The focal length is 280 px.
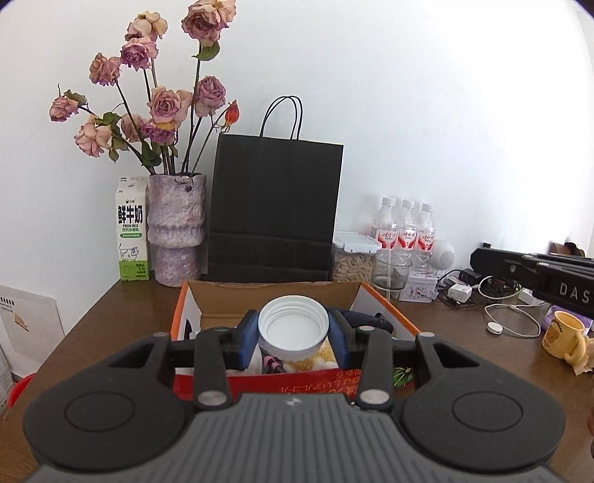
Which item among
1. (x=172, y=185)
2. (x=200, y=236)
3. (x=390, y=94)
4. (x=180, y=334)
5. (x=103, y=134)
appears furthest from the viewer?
(x=390, y=94)

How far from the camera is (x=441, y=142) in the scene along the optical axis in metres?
0.665

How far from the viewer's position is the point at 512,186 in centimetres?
73.4

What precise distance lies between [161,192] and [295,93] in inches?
15.08

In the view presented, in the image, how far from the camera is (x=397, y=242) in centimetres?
67.3

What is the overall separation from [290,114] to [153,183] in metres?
0.349

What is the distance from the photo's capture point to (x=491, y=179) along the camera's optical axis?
0.716 m

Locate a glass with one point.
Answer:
(392, 271)

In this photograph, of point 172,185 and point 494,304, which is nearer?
point 172,185

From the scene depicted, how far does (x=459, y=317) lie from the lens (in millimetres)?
551

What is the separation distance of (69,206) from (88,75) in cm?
37.6

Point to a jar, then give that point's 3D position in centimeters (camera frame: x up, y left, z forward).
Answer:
(352, 256), at (-1.6, -12.8, 60.0)

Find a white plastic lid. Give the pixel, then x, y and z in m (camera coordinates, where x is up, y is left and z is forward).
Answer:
[293,324], at (-0.040, 0.001, 0.144)

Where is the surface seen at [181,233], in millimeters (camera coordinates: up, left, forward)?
(32, 231, 534)

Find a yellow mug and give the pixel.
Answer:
(563,334)

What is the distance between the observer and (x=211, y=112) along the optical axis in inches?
17.22

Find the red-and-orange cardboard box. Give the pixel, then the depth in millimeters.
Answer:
(386,310), 443 millimeters

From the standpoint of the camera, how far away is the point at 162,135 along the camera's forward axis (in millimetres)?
410

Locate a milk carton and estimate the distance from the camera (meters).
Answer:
(130, 230), 0.537 meters

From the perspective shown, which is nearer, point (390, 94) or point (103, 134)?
point (103, 134)

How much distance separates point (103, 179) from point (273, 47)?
54.8cm

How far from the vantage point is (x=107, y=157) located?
1.867 feet

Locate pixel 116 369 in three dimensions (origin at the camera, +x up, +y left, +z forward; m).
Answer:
(-0.035, 0.051, 0.062)
